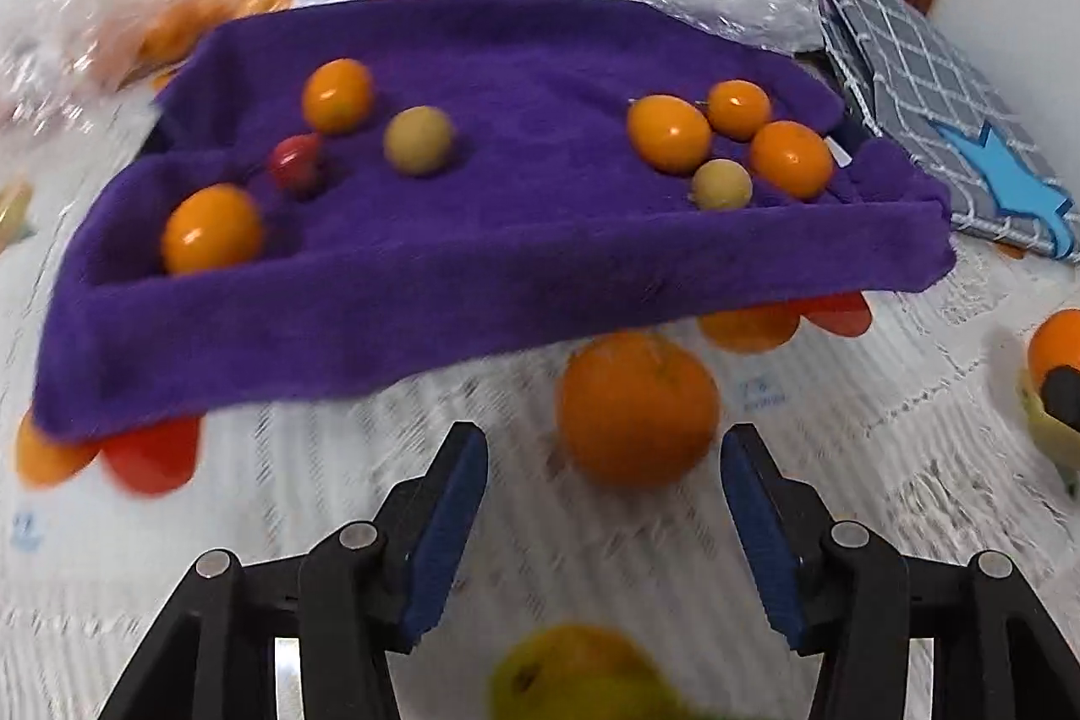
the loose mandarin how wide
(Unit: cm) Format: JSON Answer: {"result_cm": 4.1}
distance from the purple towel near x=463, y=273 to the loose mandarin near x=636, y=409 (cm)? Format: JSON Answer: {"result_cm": 5.4}
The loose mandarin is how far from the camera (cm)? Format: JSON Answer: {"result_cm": 11.7}
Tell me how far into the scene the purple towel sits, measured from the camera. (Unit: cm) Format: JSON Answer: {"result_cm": 12.8}
